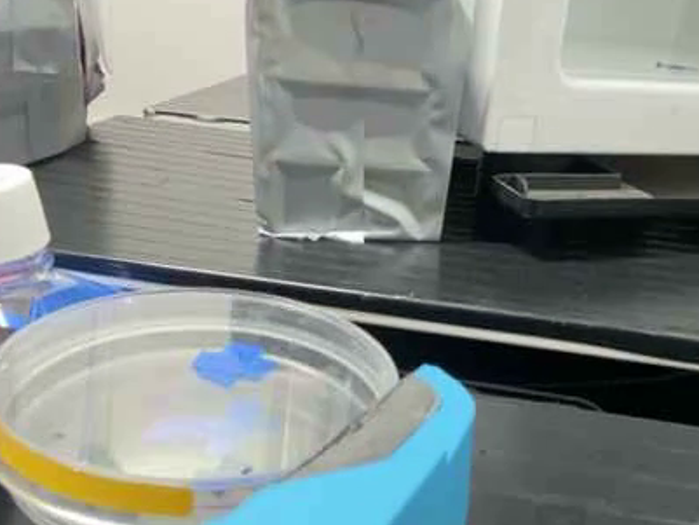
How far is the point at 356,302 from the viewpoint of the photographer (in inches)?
12.24

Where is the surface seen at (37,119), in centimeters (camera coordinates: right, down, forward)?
(-17.4, -8.0, 46.0)

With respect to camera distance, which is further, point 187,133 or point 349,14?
point 187,133

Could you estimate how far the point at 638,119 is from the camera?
0.378m

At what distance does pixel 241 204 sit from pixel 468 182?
0.129 m

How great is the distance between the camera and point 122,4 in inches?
45.32

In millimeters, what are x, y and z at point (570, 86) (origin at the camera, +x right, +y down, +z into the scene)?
(106, -85, 363)

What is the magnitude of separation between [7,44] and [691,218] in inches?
14.57

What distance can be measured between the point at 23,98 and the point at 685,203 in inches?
13.95

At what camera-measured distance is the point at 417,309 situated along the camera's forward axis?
0.999ft

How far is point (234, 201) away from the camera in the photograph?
418 millimetres

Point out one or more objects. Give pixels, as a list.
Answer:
- petri dish (124, 398)

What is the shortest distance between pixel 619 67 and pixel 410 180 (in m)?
0.166

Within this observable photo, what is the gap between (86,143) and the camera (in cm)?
51.6

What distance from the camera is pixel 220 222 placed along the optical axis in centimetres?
38.7

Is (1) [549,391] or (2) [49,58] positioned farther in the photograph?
(2) [49,58]

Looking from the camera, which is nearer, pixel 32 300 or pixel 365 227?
pixel 32 300

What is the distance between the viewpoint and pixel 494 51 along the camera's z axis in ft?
1.146
